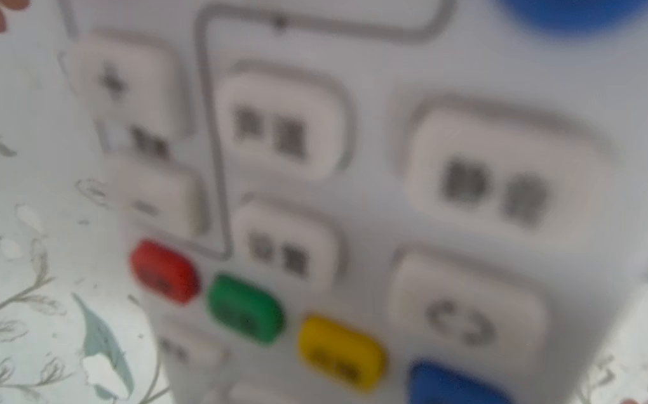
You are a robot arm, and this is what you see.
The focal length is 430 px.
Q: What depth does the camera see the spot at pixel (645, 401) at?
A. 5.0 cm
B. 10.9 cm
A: B. 10.9 cm
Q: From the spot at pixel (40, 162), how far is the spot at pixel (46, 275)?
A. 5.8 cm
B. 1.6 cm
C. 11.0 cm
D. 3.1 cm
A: D. 3.1 cm
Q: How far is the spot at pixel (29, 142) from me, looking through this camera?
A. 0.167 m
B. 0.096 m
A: B. 0.096 m
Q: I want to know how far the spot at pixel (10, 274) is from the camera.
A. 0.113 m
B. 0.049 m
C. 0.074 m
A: A. 0.113 m
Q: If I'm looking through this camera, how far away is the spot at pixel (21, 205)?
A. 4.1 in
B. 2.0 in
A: A. 4.1 in
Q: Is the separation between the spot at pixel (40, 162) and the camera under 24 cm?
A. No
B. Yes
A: B. Yes
